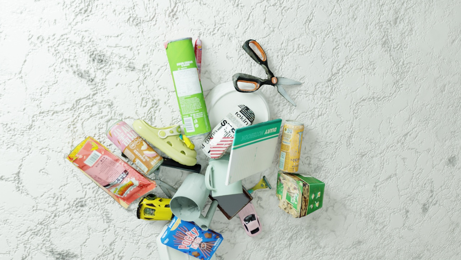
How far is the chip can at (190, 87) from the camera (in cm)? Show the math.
Edge pixels: (177, 39), (198, 135)
Physical size parallel to the image plane ~ 24.2 cm
Size in pixels = sqrt((198 - 177)**2 + (135 - 39)**2) = 98 px
Focal length ~ 330 px
Distance = focal length * physical size / size in pixels = 330 * 24.2 / 98 = 81.5 cm
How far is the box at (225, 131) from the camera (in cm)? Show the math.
Edge pixels: (249, 108), (205, 155)
Physical size parallel to the image plane ~ 16.6 cm
Size in pixels = sqrt((249 - 205)**2 + (155 - 108)**2) = 64 px
Distance = focal length * physical size / size in pixels = 330 * 16.6 / 64 = 85.6 cm
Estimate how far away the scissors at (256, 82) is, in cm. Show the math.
Edge pixels: (234, 87), (294, 102)
Physical size parallel to the image plane ~ 16.6 cm
Size in pixels = sqrt((294 - 234)**2 + (102 - 87)**2) = 62 px
Distance = focal length * physical size / size in pixels = 330 * 16.6 / 62 = 88.4 cm
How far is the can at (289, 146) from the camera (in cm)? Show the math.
Edge pixels: (294, 121), (287, 172)
Physical size parallel to the image plane ~ 14.9 cm
Size in pixels = sqrt((294 - 287)**2 + (172 - 121)**2) = 51 px
Distance = focal length * physical size / size in pixels = 330 * 14.9 / 51 = 96.4 cm
